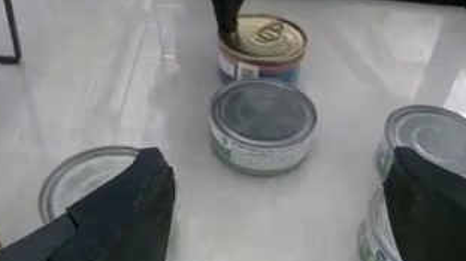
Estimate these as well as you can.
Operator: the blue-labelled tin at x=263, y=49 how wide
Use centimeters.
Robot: 8.0 centimetres wide.
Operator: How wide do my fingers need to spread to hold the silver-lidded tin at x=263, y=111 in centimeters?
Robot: It measures about 8.0 centimetres.
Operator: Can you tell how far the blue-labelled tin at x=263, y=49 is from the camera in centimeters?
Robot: Its depth is about 44.2 centimetres.
